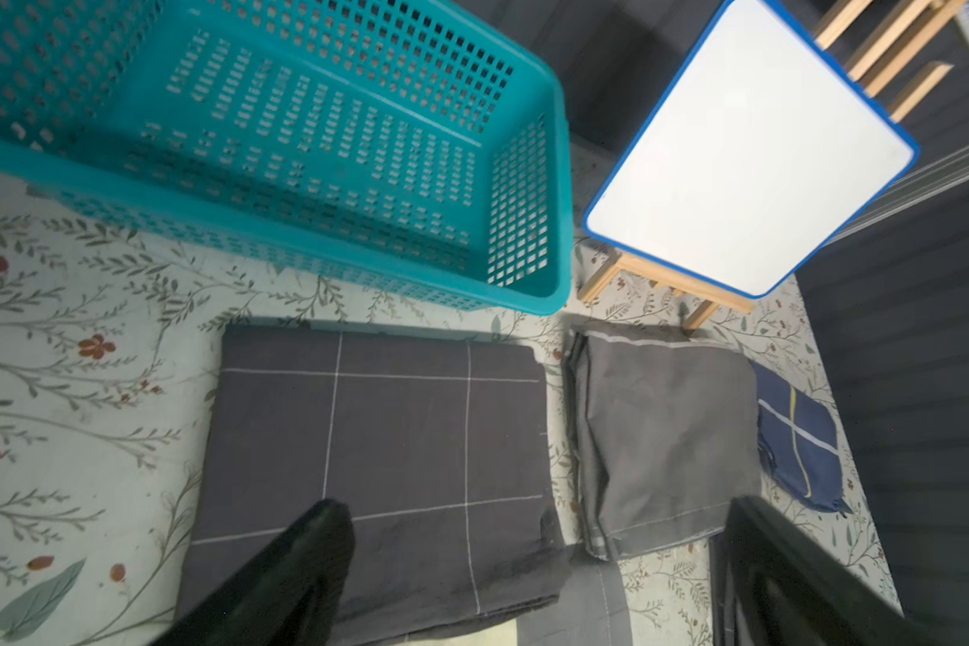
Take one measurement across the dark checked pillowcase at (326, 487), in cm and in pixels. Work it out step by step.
Physical size ≈ 23.9 cm
Opposite edges: (203, 477), (553, 506)
Apparent size = √((553 - 203)² + (506 - 477)²) = 351 px
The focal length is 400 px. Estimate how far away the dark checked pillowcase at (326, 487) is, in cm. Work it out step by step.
Depth = focal length × physical size / apparent size = 400 × 23.9 / 351 = 27.2 cm
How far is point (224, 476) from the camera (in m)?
0.229
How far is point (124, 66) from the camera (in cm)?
28.0
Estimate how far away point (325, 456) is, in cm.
26.4
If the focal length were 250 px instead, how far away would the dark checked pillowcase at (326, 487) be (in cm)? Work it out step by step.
Depth = focal length × physical size / apparent size = 250 × 23.9 / 351 = 17.0 cm
